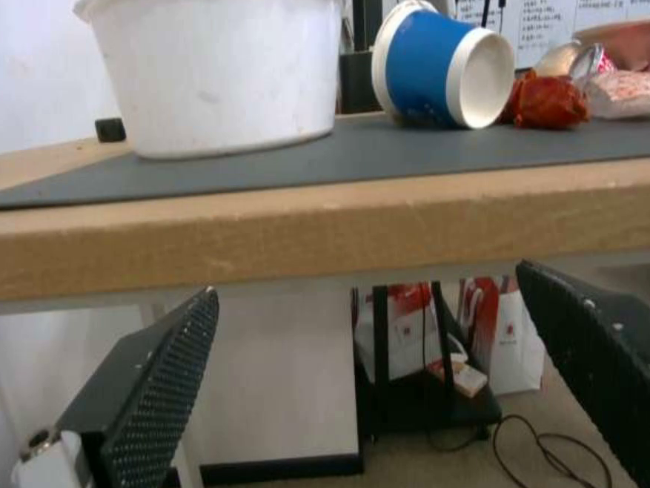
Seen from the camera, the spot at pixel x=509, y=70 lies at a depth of 28 centimeters.
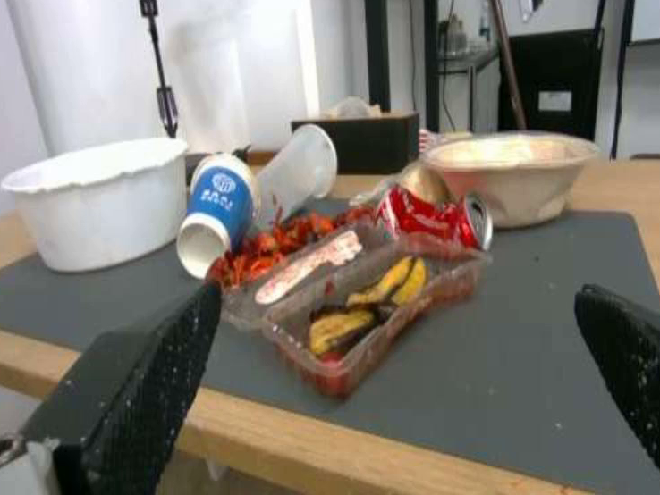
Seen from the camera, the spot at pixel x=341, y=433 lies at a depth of 28 centimeters.
